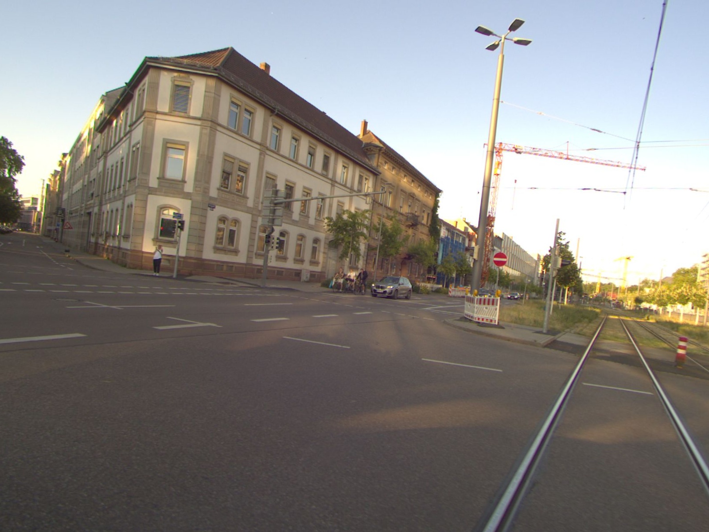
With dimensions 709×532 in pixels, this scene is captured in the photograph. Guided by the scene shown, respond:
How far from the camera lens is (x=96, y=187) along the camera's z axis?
44739mm

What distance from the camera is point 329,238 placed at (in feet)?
136

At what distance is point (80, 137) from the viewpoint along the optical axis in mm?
64284

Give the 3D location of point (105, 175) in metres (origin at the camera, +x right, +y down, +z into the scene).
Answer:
(-23.07, -8.04, 41.38)

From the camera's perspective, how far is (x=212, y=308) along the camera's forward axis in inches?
521

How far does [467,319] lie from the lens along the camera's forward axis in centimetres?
1901

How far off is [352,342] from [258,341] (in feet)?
6.95

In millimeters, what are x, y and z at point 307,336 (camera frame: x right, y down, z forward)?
(-1038, 1498, 9610)

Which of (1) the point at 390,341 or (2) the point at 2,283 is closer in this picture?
(1) the point at 390,341

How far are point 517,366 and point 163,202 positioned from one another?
2449 centimetres

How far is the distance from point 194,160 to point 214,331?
20.9 m

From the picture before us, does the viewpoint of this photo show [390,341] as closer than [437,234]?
Yes

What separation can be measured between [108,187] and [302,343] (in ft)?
125

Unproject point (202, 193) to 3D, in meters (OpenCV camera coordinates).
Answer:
(-9.36, -4.26, 27.40)

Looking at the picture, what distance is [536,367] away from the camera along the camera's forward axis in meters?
8.88

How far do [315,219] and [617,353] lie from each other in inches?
1124

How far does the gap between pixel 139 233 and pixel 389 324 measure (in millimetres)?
19596

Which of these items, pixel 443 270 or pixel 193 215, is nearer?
pixel 193 215

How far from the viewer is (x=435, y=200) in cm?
6654

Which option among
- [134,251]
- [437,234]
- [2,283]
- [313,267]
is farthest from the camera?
[437,234]

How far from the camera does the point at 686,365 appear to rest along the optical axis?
12.5 m

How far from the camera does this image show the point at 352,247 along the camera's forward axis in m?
37.2

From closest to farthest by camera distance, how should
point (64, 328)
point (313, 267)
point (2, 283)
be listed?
point (64, 328) < point (2, 283) < point (313, 267)
